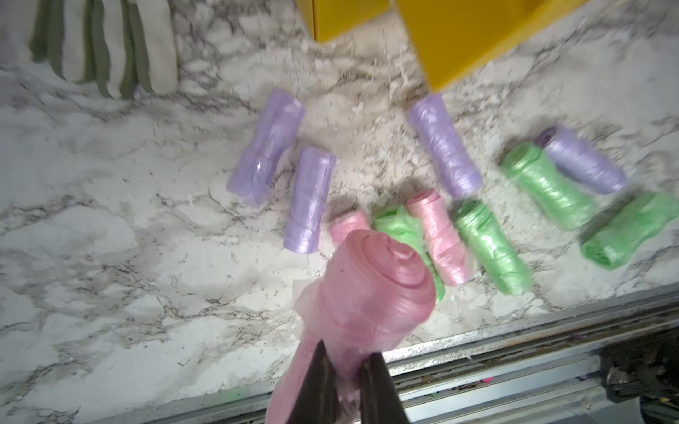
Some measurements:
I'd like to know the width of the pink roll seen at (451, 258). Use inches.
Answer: approx. 1.4 inches
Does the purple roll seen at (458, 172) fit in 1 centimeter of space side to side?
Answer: nope
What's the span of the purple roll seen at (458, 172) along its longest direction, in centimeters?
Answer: approx. 10.3 centimeters
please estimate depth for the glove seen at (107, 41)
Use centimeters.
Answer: approx. 22.1 centimeters
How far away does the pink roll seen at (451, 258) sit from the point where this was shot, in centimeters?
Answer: approx. 24.9 centimeters
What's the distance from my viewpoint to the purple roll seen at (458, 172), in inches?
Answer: approx. 9.5 inches
